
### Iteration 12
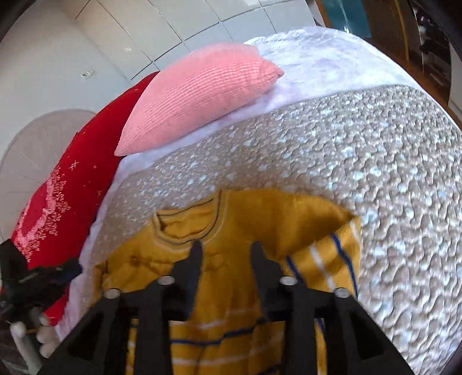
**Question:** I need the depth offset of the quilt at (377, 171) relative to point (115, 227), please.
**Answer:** -18.8 cm

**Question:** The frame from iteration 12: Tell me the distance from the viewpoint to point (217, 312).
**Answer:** 15.0 cm


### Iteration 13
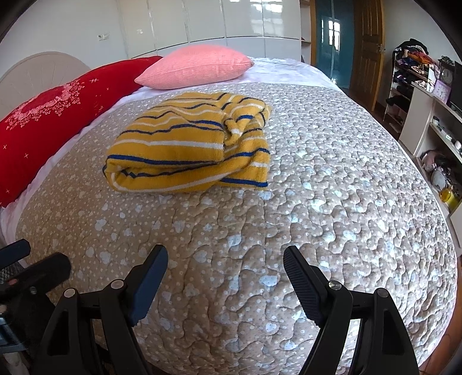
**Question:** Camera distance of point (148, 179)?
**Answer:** 20.0 cm

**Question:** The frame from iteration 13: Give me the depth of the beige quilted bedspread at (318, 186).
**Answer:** 20.2 cm

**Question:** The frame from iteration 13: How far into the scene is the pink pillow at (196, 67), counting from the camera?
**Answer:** 52.4 cm

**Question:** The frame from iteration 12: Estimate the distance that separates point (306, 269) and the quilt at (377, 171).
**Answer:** 14.1 cm

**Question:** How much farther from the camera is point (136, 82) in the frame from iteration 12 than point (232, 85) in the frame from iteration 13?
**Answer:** 115.8 cm

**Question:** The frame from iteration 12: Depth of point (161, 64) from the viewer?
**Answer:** 155.3 cm

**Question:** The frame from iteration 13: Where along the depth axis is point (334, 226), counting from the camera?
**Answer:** 16.5 cm

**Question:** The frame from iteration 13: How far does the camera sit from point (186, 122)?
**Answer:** 19.4 cm

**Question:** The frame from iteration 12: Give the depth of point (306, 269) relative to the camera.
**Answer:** 12.6 cm

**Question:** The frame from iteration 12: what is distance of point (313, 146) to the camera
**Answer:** 22.4 cm

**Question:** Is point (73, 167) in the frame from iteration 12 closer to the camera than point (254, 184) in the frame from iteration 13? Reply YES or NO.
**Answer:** NO

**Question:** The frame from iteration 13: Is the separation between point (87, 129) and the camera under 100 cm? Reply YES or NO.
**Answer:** YES

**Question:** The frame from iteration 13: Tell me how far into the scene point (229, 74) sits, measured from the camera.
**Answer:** 55.9 cm

